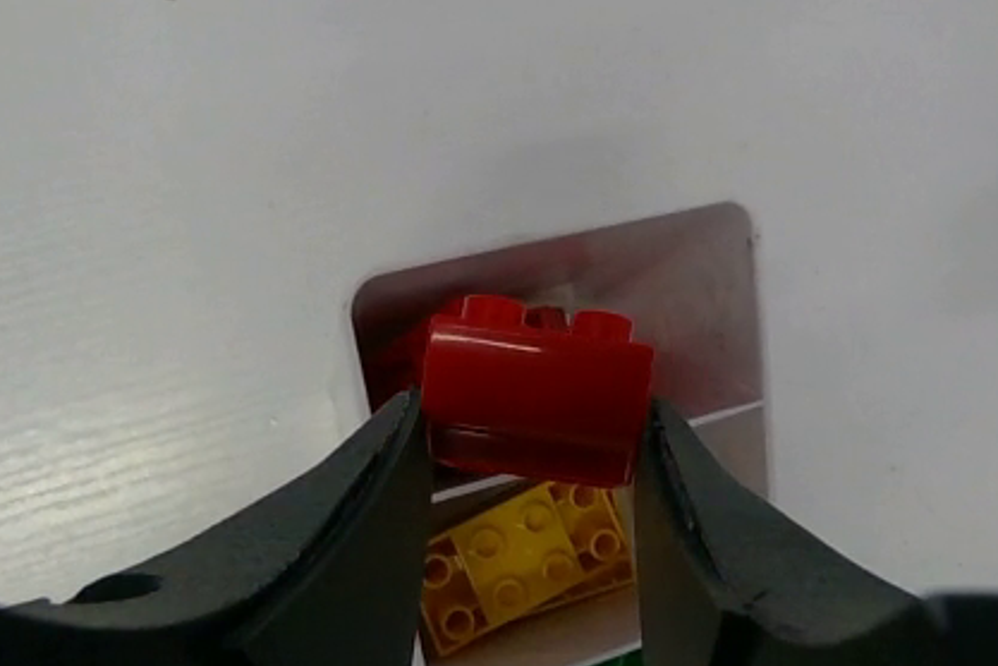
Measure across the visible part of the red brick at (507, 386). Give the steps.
True size ≈ 3.2 cm
Edge pixels: (422, 377), (646, 401)
Size in the image = √((646 - 422)² + (401 - 377)²) = 225 px
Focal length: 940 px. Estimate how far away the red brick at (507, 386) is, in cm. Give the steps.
Distance = focal length · true size / size in the image = 940 · 3.2 / 225 = 13.4 cm
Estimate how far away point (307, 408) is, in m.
0.306
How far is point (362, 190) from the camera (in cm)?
32.4
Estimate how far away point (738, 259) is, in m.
0.222
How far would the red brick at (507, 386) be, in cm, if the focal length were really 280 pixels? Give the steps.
Distance = focal length · true size / size in the image = 280 · 3.2 / 225 = 4.0 cm
